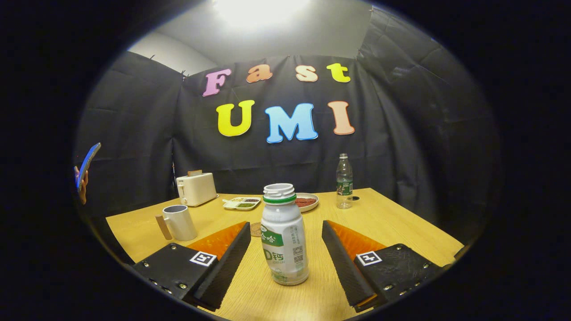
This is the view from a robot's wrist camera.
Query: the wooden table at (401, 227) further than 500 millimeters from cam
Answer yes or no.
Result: no
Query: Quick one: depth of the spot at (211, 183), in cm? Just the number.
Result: 69.9
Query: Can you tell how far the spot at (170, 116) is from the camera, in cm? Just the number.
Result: 88.5
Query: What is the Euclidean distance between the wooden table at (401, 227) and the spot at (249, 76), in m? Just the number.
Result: 1.322
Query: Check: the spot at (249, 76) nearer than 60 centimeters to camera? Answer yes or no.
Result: no
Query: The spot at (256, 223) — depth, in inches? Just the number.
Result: 16.0
